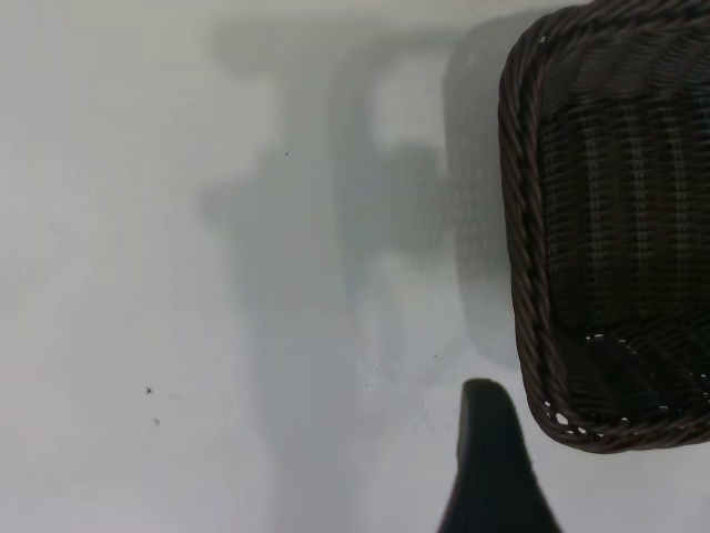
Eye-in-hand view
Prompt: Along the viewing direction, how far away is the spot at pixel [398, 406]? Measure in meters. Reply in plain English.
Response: Close to 0.423 meters.

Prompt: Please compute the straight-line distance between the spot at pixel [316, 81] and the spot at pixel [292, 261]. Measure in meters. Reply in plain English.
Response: My estimate is 0.103 meters.

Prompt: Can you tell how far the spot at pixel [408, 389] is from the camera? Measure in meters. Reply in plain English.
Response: Around 0.421 meters.

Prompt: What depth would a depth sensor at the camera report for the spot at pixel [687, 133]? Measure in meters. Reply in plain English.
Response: Close to 0.383 meters.

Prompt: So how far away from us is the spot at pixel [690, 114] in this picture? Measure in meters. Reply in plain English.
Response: The camera is 0.381 meters from the spot at pixel [690, 114].

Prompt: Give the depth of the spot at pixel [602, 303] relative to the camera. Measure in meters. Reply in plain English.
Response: About 0.401 meters from the camera.

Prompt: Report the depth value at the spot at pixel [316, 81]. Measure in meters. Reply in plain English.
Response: 0.381 meters.

